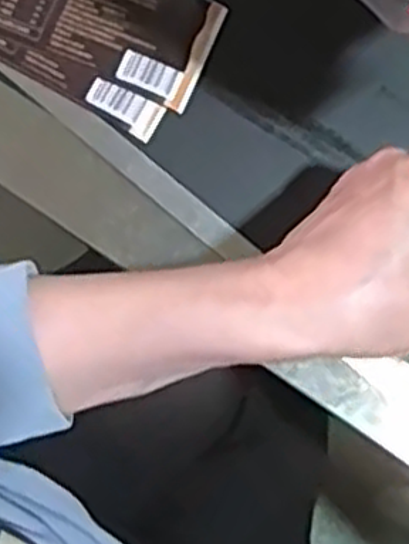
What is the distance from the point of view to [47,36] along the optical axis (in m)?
0.47

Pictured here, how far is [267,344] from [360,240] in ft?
0.18

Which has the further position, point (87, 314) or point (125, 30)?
point (125, 30)

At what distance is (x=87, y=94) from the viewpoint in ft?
1.55

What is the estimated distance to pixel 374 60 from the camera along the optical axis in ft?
1.56

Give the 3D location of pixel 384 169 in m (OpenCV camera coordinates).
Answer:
(0.075, -0.043, 0.384)

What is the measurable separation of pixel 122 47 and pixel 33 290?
164 mm

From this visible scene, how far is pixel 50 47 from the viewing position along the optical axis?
1.558 feet

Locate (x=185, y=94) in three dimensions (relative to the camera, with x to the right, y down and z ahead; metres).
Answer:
(-0.010, -0.094, 0.476)

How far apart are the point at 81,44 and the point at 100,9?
2.2 cm

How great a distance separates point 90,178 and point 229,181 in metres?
0.07

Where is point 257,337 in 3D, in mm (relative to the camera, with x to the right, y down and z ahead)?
(20, 24, 360)

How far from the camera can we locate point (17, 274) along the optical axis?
1.234 feet

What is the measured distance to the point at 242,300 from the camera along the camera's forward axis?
359 millimetres

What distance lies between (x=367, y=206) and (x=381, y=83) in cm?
12.9

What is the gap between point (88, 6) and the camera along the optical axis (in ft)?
1.56

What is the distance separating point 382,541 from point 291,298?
81.9 cm

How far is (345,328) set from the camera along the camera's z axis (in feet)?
1.18

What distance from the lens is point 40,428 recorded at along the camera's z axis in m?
0.40
